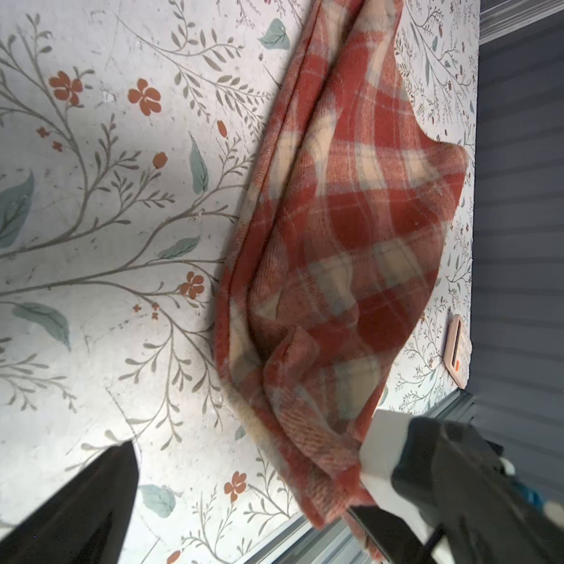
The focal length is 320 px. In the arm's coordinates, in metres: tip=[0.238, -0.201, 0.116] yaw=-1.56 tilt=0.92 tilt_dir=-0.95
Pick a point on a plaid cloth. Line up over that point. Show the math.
Plaid cloth: pixel (351, 198)
Going straight down, the gripper lands at: (138, 386)
Error right in the image ≈ 0.183 m
Error up in the image ≈ 0.121 m
Image right, in the arm's axes = (cos(yaw), sin(yaw)) = (cos(-1.56), sin(-1.56)) = (0.011, -1.000)
Image up, in the arm's axes = (-sin(yaw), cos(yaw)) = (1.000, 0.011)
Move = error right · image right + error up · image up = 0.183 · (0.011, -1.000) + 0.121 · (1.000, 0.011) = (0.123, -0.182) m
Target = tip + move = (0.238, -0.201) + (0.123, -0.182) = (0.361, -0.383) m
Length of the move = √(0.123² + (-0.182)²) = 0.220 m
Already lined up (within 0.02 m)? 0.220 ≥ 0.02, so no
